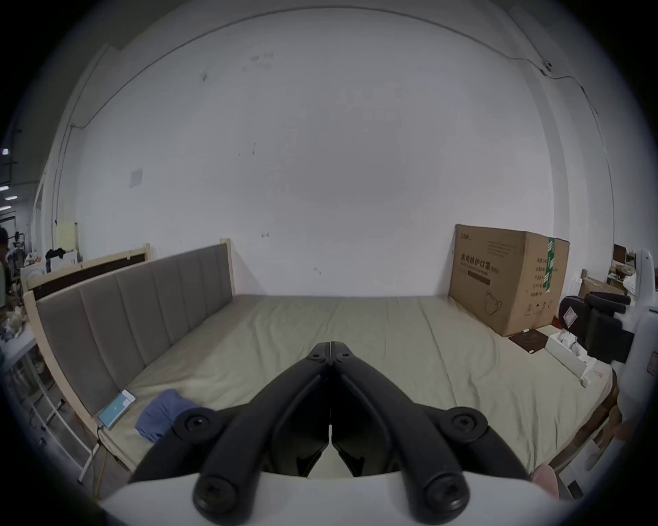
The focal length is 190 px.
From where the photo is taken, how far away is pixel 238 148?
1.055 metres

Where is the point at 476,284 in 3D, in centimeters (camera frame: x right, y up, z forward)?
(84.1, -11.5, 90.4)

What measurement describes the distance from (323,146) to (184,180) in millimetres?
1035

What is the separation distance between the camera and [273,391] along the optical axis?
0.207ft

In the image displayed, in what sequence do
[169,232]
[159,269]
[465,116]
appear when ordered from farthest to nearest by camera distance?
[169,232] > [465,116] > [159,269]

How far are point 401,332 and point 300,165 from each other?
106.7cm

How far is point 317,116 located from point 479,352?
1.509m

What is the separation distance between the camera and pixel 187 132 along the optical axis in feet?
3.318

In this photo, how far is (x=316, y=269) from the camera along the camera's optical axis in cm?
121.1

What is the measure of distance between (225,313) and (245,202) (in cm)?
68.8

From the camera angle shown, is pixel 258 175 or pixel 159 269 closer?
pixel 159 269

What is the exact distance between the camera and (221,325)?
2.685ft

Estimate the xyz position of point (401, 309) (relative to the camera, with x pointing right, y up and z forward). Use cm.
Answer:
(40.0, -25.3, 101.7)

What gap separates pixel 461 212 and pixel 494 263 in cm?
48.9

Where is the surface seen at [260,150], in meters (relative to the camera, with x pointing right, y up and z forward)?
(-0.436, 0.724, 1.059)

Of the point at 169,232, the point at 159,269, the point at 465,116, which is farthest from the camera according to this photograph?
the point at 169,232

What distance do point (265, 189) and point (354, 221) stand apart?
58.9 centimetres

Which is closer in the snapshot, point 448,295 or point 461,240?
point 461,240

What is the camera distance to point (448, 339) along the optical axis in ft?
2.255

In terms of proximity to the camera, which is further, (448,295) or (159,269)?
(448,295)

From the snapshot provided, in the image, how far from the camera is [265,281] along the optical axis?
1.236m

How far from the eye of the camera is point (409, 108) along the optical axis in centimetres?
95.1

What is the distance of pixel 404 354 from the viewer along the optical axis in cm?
63.0
